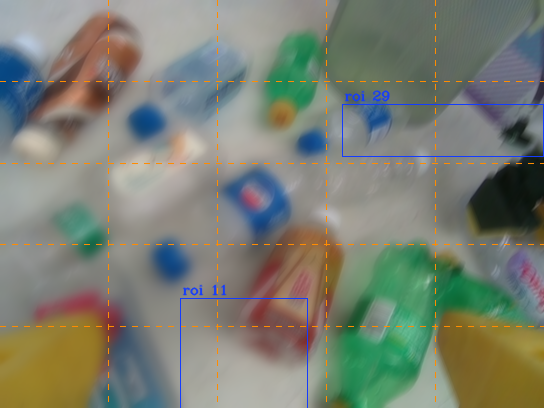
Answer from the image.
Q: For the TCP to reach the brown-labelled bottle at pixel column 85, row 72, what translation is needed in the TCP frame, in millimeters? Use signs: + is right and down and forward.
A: (-163, -49, 250)
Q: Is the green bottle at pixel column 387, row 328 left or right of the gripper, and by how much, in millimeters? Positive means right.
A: 86
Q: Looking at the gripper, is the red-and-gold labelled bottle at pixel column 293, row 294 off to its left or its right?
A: right
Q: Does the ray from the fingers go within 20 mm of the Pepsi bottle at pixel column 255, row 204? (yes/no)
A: No
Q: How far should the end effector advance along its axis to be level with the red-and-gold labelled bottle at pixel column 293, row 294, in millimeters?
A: 111
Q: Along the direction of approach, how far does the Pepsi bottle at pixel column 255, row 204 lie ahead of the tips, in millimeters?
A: 170
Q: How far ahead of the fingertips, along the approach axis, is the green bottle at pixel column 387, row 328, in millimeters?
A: 108
